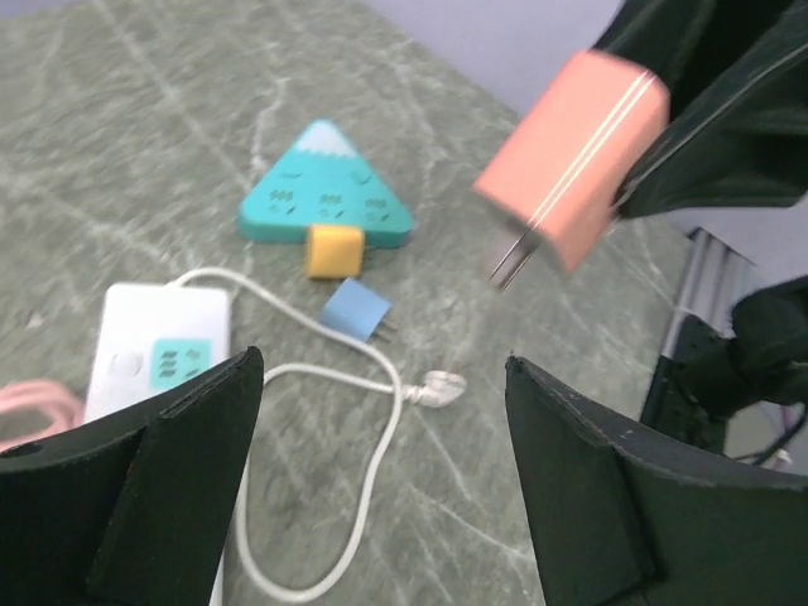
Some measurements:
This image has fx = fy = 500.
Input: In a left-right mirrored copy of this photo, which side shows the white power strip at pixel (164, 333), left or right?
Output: Right.
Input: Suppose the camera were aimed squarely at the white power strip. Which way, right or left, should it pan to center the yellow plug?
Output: Right.
